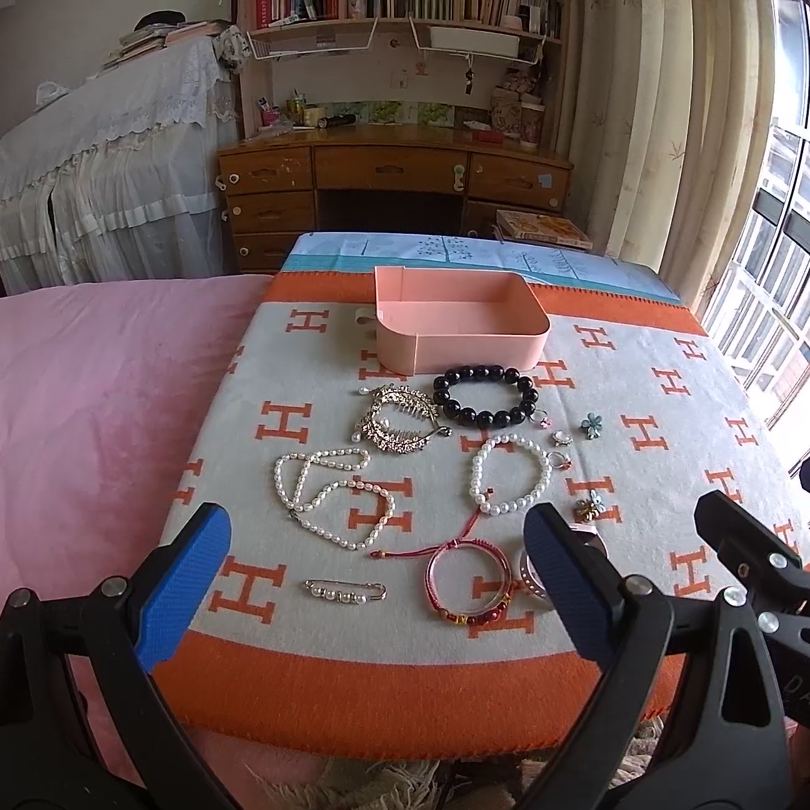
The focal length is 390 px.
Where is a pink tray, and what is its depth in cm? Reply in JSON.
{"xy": [439, 317], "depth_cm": 43.9}
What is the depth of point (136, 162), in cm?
100.4
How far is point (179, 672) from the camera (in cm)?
18.2
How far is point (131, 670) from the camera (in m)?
0.043
